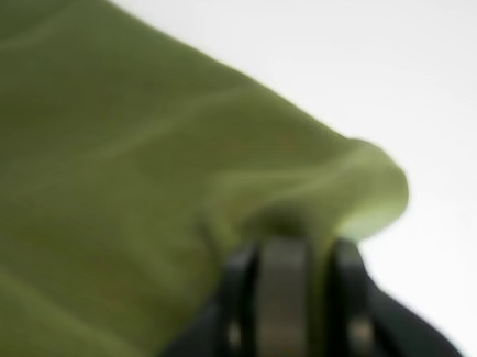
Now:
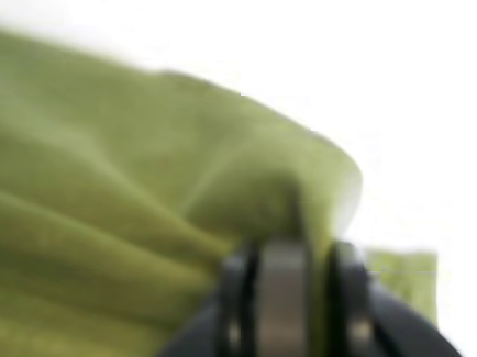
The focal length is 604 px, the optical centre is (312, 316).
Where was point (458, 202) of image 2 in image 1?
out of view
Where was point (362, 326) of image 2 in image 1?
on the gripper
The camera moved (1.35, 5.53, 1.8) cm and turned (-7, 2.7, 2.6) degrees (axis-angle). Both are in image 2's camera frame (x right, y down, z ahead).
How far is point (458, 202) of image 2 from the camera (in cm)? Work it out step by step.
Match in image 1: out of view, so can't triangulate
Depth by eye ≈ 22.1 cm
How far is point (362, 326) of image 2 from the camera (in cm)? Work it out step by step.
Match in image 1: it moves with the camera, so can't triangulate
Depth by eye ≈ 9.4 cm
